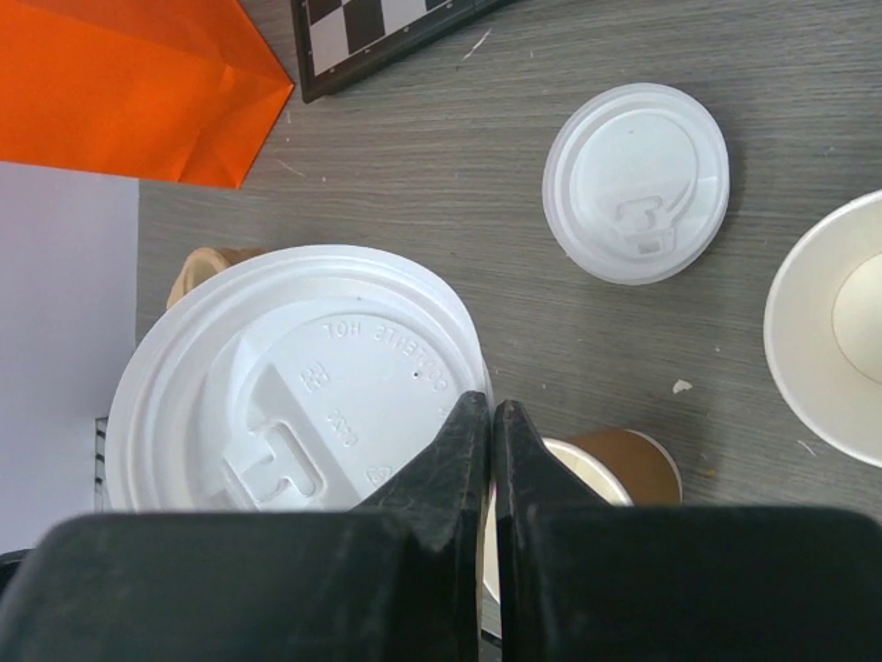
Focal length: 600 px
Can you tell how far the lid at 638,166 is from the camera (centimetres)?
I'd say 29.2 cm.
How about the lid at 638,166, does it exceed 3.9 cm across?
Yes.
